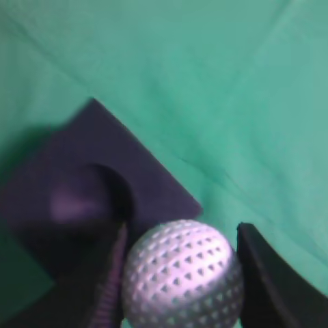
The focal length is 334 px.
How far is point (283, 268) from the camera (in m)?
0.086
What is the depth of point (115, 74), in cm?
27.2
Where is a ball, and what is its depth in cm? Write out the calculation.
Location: (183, 274)
Edge pixels: (124, 273), (241, 273)
Apparent size = 241 − 124 = 117 px
Actual size ≈ 3.4 cm
Depth = focal length × actual size ÷ apparent size = 334 × 3.4 ÷ 117 = 9.7 cm
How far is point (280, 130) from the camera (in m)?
0.261
